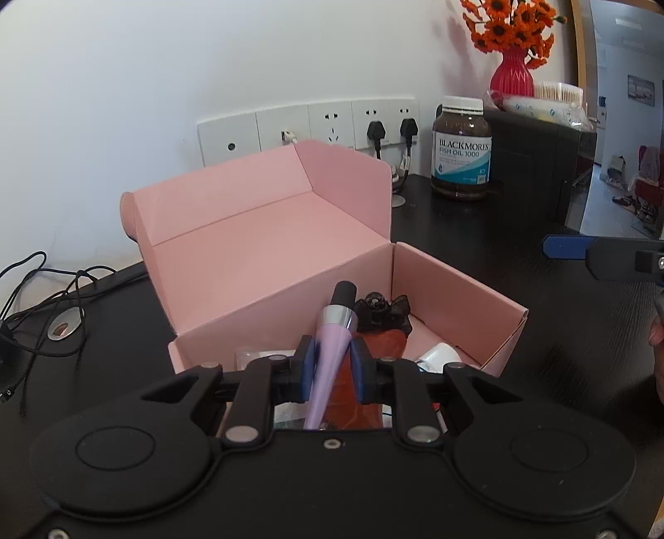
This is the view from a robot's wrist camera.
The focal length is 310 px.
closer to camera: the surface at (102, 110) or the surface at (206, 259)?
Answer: The surface at (206, 259)
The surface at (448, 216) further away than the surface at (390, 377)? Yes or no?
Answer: Yes
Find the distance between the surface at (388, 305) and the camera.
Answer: Around 0.201 m
